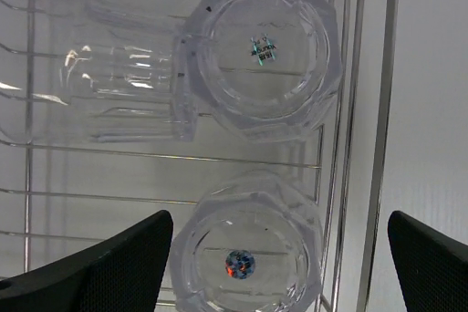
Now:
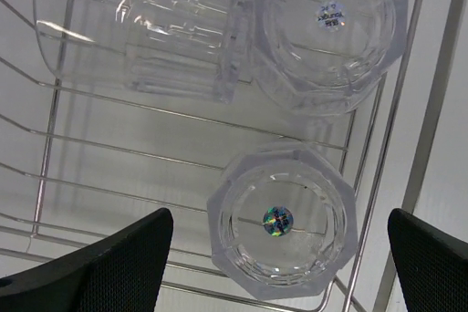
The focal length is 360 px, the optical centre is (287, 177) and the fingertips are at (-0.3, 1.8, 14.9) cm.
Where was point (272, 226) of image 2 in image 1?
[234, 269]
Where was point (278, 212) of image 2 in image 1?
[240, 255]
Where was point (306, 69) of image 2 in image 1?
[247, 105]
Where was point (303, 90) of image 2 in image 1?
[248, 127]
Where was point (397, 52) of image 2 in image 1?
[335, 73]
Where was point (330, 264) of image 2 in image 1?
[295, 304]
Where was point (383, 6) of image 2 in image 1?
[314, 31]
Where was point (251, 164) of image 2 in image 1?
[208, 210]
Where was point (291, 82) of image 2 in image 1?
[233, 122]
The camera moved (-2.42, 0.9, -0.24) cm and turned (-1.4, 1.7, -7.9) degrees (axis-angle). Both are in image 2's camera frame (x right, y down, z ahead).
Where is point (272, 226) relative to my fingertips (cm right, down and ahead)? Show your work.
In image 1: (234, 269)
Lens distortion: small
Without the rotation = (234, 269) rotated by (1.4, -1.7, 7.9) degrees = (212, 251)
Parallax in x = 212 - 272 = -60 px
Pixels from centre = 212 - 287 = -75 px
Depth = (focal length × move right - pixels from centre × move ahead) / parallax = (360 × (-2.42) - (-75) × (-0.24)) / (-60) = (-871.2 - 18) / (-60) = -889.2 / (-60) = 14.8 cm
Right of the camera = (x - centre x) × depth / focal length = (272 - 287) × 14.8 / 360 = -0.6 cm
Down from the camera = (y - centre y) × depth / focal length = (226 - 177) × 14.8 / 360 = 2.0 cm
Offset = (right, down, depth) - fingertips = (-0.6, 2.0, 14.8) - (-0.3, 1.8, 14.9) = (-0.3, 0.2, -0.1) cm
Between the fingers? yes
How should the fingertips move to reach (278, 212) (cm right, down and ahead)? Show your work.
In image 1: (240, 255)
Lens distortion: small
Without the rotation = (240, 255) rotated by (1.4, -1.7, 7.9) degrees = (220, 238)
Parallax in x = 220 - 278 = -58 px
Pixels from centre = 220 - 287 = -67 px
Depth = (focal length × move right - pixels from centre × move ahead) / parallax = (360 × (-2.42) - (-67) × (-0.24)) / (-58) = (-871.2 - 16.08) / (-58) = -887.28 / (-58) = 15.3 cm
Right of the camera = (x - centre x) × depth / focal length = (278 - 287) × 15.3 / 360 = -0.4 cm
Down from the camera = (y - centre y) × depth / focal length = (212 - 177) × 15.3 / 360 = 1.5 cm
Offset = (right, down, depth) - fingertips = (-0.4, 1.5, 15.3) - (-0.3, 1.8, 14.9) = (-0.1, -0.3, 0.4) cm
Between the fingers? yes
